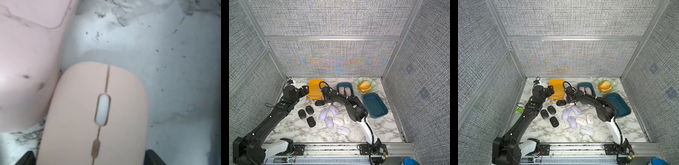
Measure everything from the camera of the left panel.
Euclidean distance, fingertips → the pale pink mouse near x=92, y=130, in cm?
The fingertips are 3.2 centimeters from the pale pink mouse near x=92, y=130.
